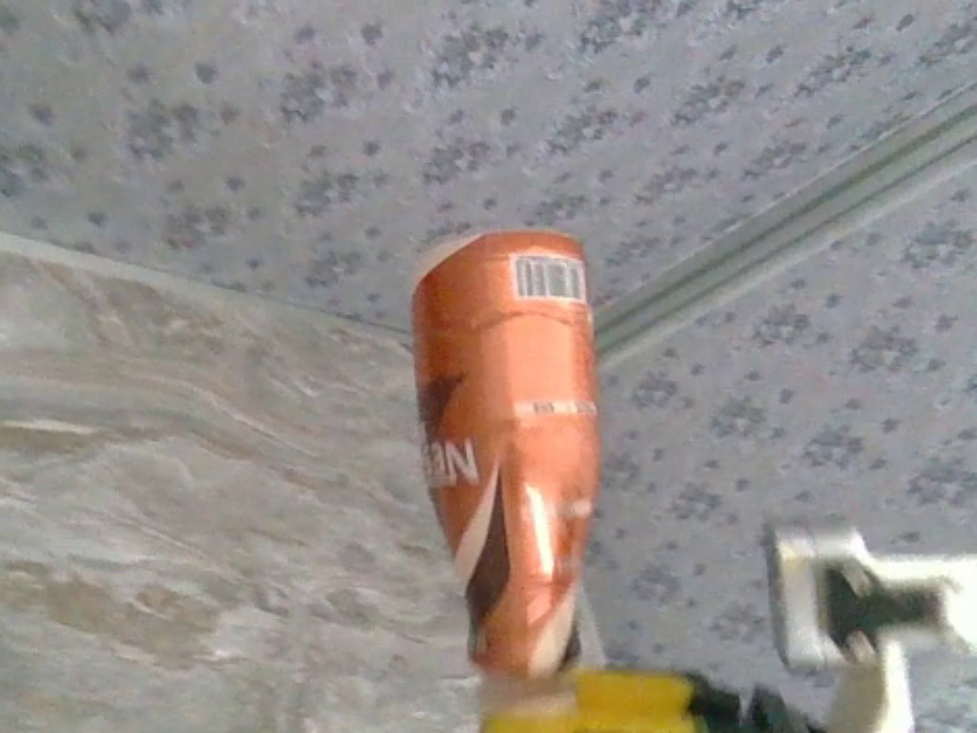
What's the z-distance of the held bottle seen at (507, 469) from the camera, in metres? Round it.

0.24 metres

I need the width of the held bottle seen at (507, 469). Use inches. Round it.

2 inches

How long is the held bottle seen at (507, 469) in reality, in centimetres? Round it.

13 centimetres

